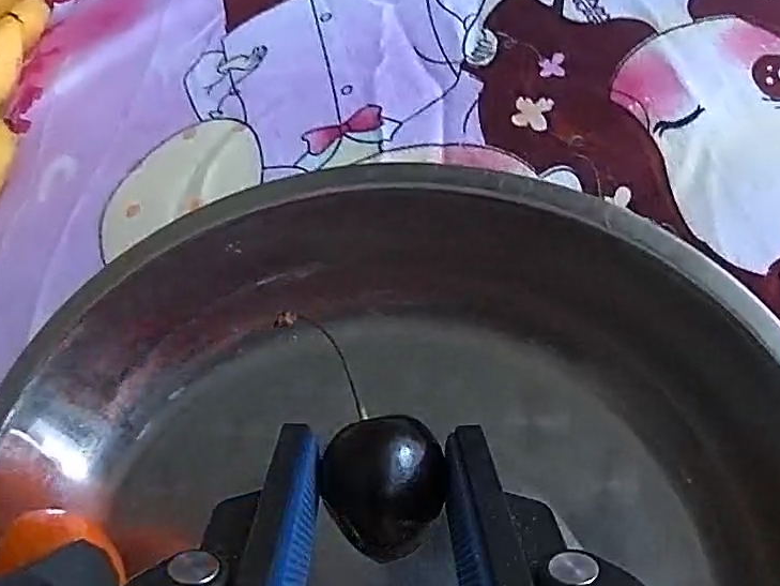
At a 55 millimetres opening, is the dark cherry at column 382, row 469 narrow enough for the gripper fingers? True or false?

true

quick one: does the steel bowl at column 631, row 387 move right or left to get to the dark cherry?

left

